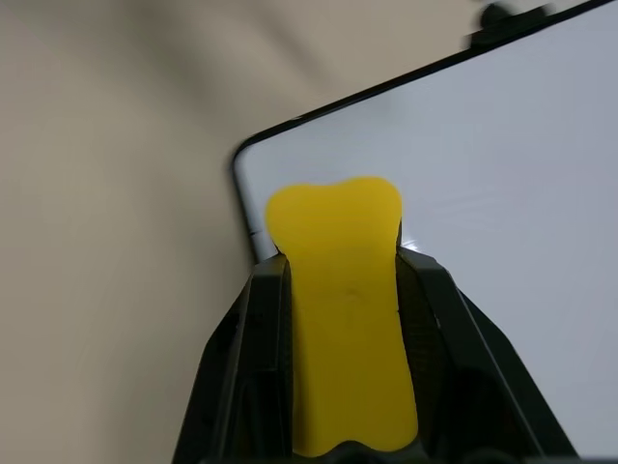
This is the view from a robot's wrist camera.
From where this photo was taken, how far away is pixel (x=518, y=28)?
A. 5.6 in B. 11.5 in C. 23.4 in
A
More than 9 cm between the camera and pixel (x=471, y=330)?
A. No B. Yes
A
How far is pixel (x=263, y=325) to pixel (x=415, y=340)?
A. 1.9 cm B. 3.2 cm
B
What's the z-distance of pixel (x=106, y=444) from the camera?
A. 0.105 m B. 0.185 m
A
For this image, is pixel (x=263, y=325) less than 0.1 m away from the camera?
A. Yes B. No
A
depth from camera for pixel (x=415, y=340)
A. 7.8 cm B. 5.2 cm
A
